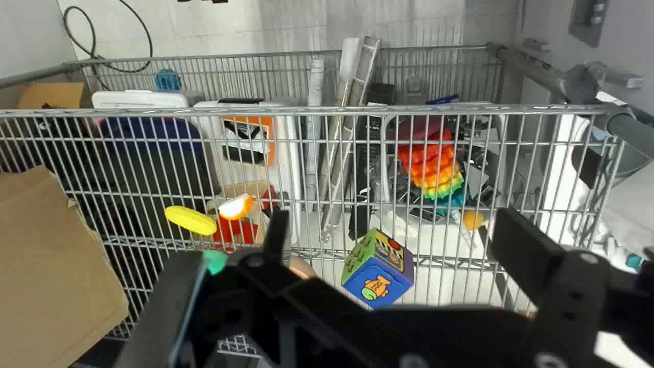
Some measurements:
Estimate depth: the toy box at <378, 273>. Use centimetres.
51.1

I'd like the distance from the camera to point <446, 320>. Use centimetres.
9.3

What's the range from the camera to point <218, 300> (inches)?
4.3

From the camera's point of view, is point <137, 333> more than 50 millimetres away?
yes

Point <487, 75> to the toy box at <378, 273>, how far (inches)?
32.5

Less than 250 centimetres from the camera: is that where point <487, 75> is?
yes

